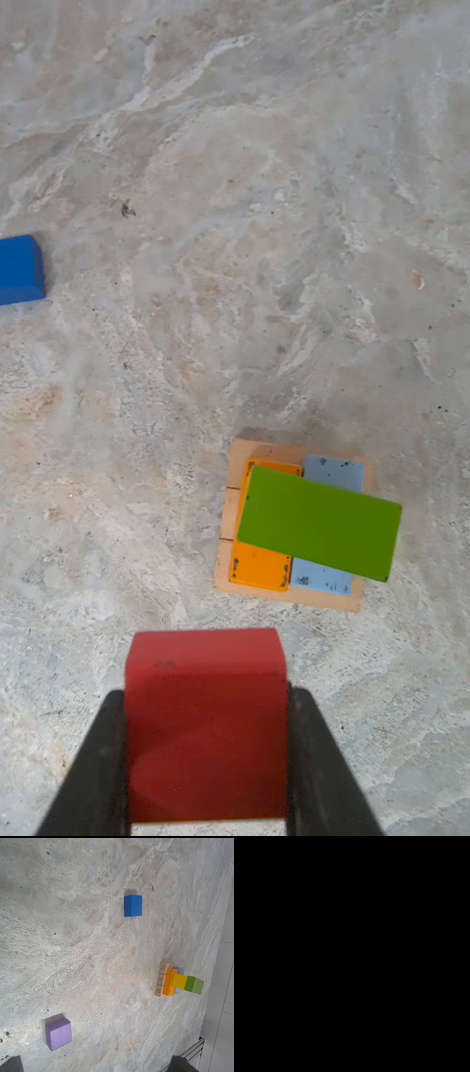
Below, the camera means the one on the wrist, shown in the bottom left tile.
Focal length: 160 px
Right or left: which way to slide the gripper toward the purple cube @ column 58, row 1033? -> left
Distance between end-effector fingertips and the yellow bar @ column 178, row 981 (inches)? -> 12.4
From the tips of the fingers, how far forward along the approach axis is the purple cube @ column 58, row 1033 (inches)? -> 3.6
